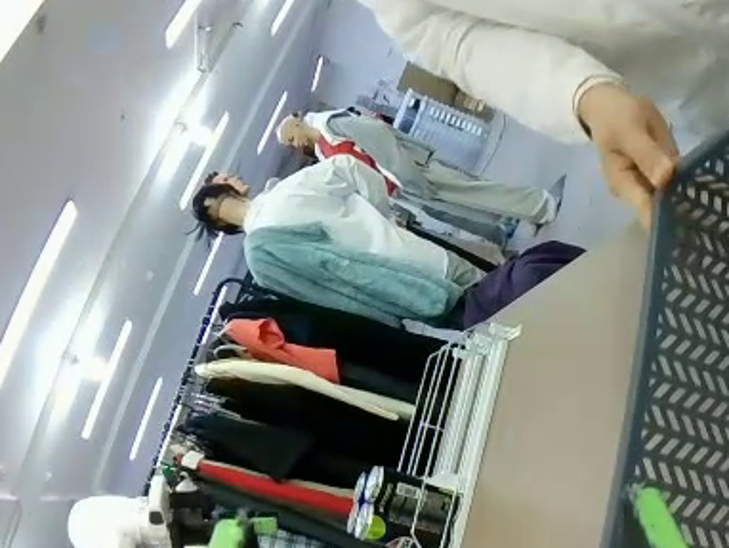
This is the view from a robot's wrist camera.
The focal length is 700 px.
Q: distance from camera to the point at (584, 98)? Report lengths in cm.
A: 57.7 cm
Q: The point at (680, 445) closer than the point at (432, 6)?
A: yes
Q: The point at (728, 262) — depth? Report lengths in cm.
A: 48.0 cm
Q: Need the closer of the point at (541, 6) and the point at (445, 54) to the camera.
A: the point at (541, 6)
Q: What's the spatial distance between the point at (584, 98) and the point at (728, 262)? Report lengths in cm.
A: 19.5 cm
